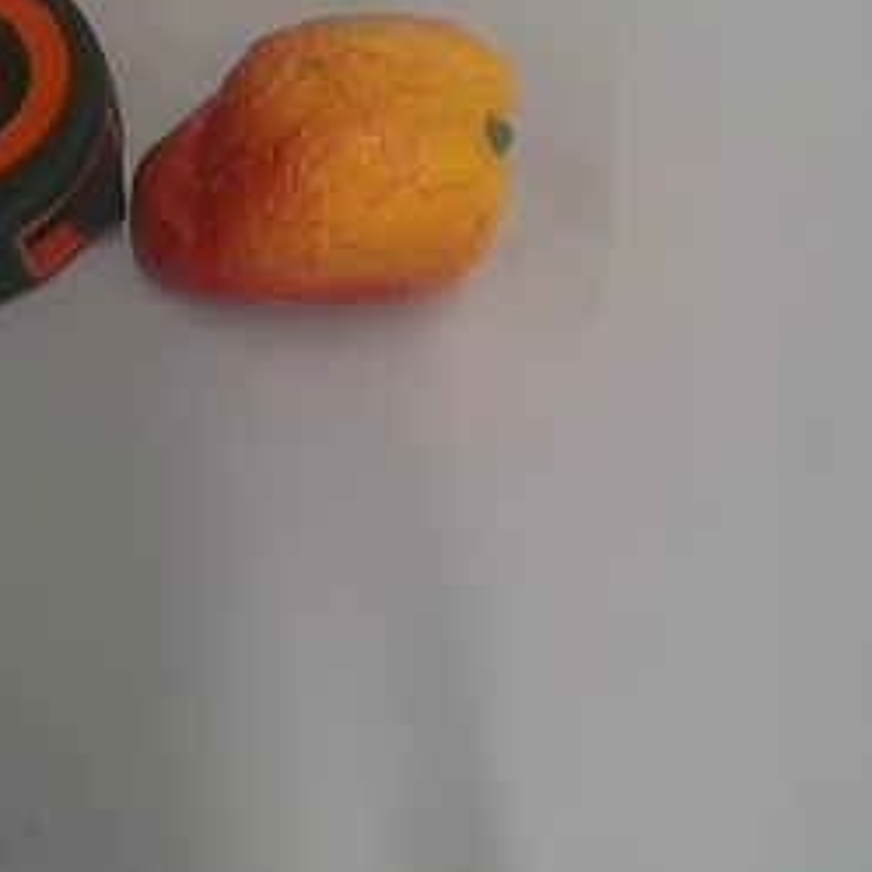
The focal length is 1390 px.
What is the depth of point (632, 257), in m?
0.26
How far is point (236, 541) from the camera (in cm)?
23.9
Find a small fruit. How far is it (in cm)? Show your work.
Pixel: (327, 152)
Edges: (141, 159), (506, 159)
Size in pixels = 506 - 141 = 365 px
Physical size ≈ 6.4 cm
Depth = focal length × physical size / size in pixels = 1390 × 6.4 / 365 = 24.4 cm
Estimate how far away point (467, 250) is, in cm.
23.5
